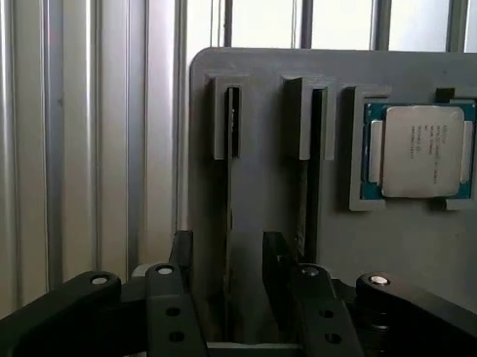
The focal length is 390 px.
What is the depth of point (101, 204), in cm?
19.3
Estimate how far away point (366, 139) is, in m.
0.175
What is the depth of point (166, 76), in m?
0.188
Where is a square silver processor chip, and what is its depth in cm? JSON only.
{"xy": [424, 136], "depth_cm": 17.3}
